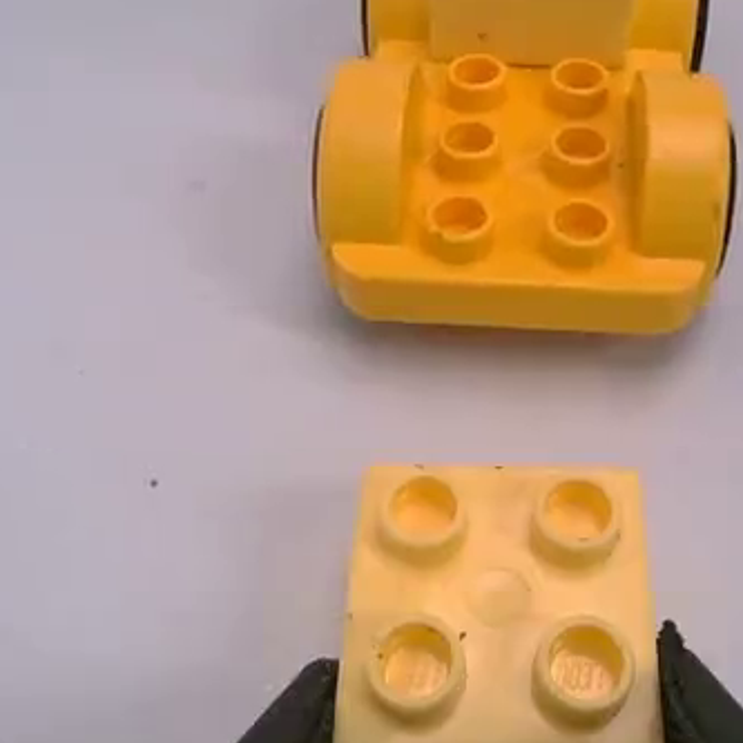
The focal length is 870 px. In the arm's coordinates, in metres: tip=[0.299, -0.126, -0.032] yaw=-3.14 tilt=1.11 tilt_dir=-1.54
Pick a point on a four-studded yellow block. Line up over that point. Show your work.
Four-studded yellow block: at (500, 590)
Spot straight below the gripper: (501, 701)
Gap right in the picture ≈ 0.000 m
Gap up in the picture ≈ 0.009 m
Picture right, in the arm's axes = (cos(yaw), sin(yaw)) = (cos(-3.14), sin(-3.14)) = (-1.000, -0.002)
Picture up, in the arm's axes = (-sin(yaw), cos(yaw)) = (0.002, -1.000)
Move = gap right · picture right + gap up · picture up = 0.000 · (-1.000, -0.002) + 0.009 · (0.002, -1.000) = (0.000, -0.009) m
New position = tip + move = (0.299, -0.126) + (0.000, -0.009) = (0.299, -0.135) m
Length of the move = √(0.000² + (-0.009)²) = 0.009 m
Lined up before moving (within 0.02 m)? 0.009 < 0.02, so yes
